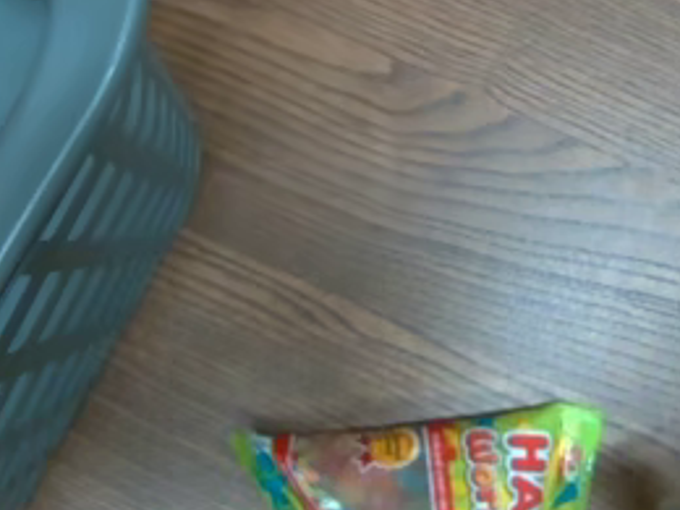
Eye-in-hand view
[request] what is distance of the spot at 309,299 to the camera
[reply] 17.3 in
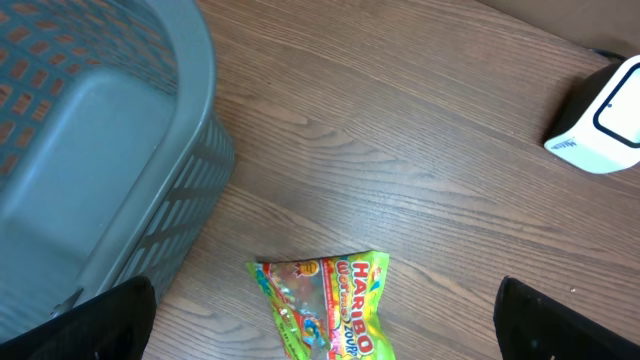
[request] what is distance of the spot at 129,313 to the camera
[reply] 3.3 in
